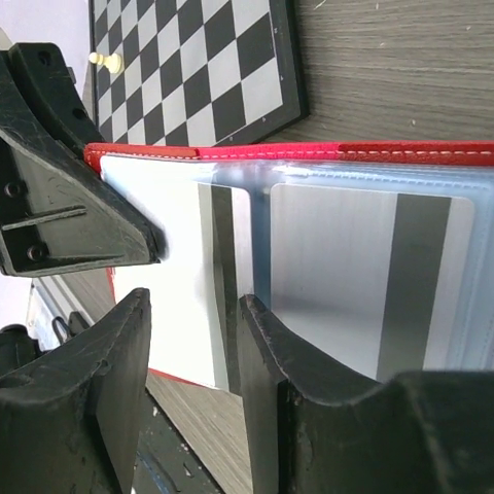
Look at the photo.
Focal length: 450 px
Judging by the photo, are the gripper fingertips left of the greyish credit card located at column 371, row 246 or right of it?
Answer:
Left.
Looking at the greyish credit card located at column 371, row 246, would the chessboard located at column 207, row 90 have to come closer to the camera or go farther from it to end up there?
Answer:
Closer.
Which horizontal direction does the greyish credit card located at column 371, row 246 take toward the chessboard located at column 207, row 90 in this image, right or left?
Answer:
Left.
